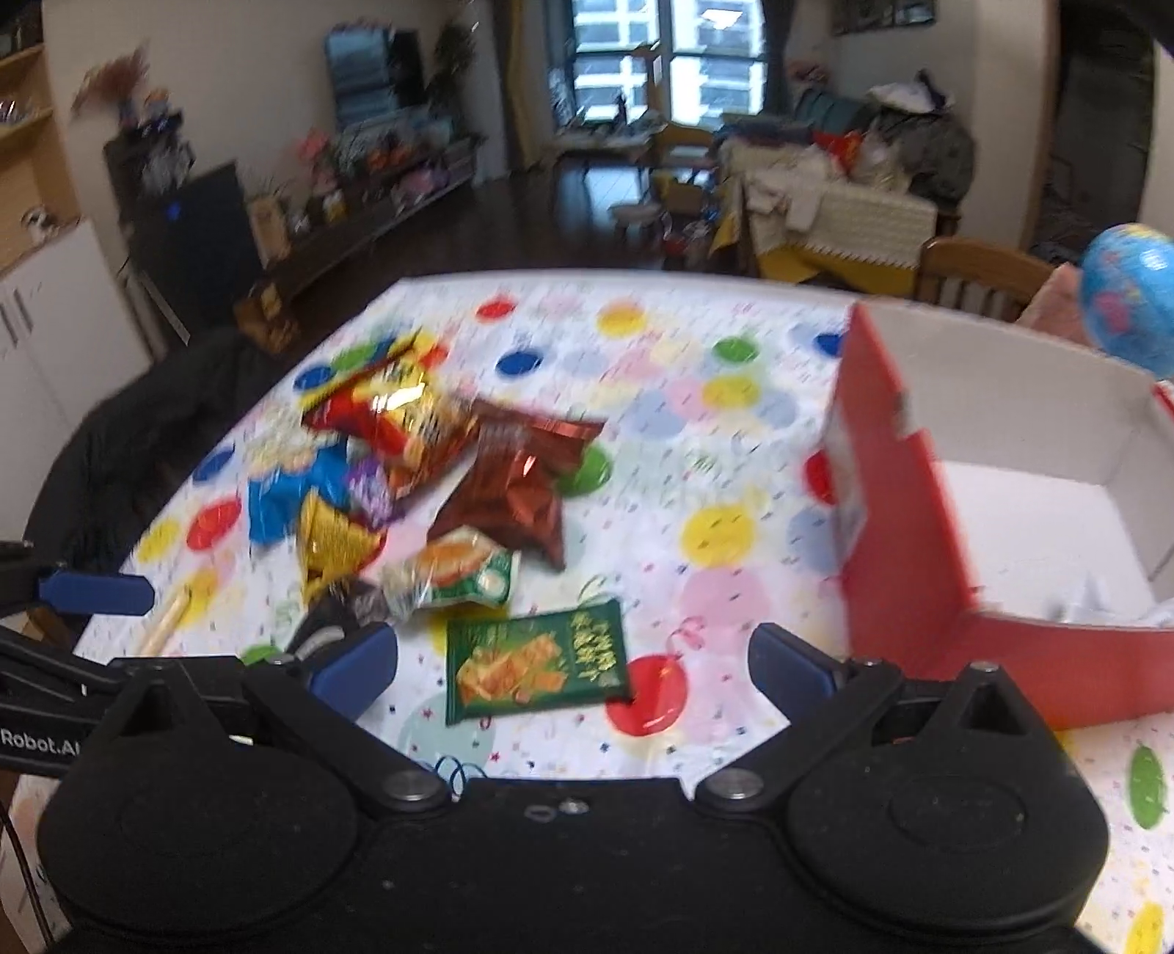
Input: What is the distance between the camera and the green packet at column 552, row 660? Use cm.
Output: 23.6 cm.
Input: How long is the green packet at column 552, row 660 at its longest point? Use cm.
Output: 8.3 cm.
